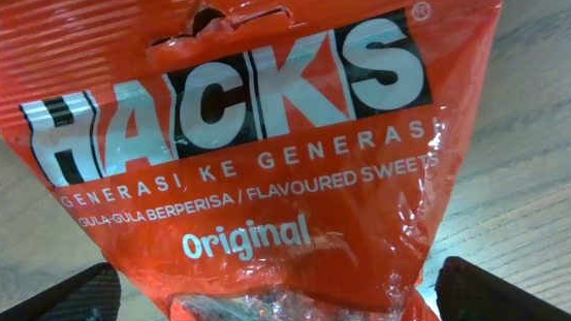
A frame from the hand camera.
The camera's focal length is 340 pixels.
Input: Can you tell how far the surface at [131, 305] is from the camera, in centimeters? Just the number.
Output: 12.9
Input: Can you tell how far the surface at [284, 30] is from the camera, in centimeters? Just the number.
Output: 6.6
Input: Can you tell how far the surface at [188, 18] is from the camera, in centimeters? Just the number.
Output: 6.4
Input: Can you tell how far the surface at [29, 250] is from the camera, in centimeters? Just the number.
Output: 11.3
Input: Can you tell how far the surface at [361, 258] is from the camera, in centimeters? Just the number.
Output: 7.1
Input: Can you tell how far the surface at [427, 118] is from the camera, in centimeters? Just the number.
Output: 6.5
